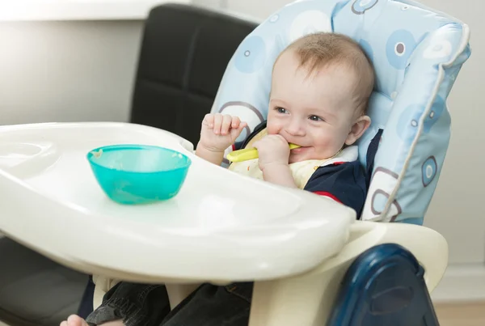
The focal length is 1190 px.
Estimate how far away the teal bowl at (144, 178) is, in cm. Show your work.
Edge pixels: (87, 160), (190, 160)
Physical size ≈ 11.8 cm
Apparent size = 190 − 87 = 103 px
Depth = focal length × physical size / apparent size = 1190 × 11.8 / 103 = 136.3 cm
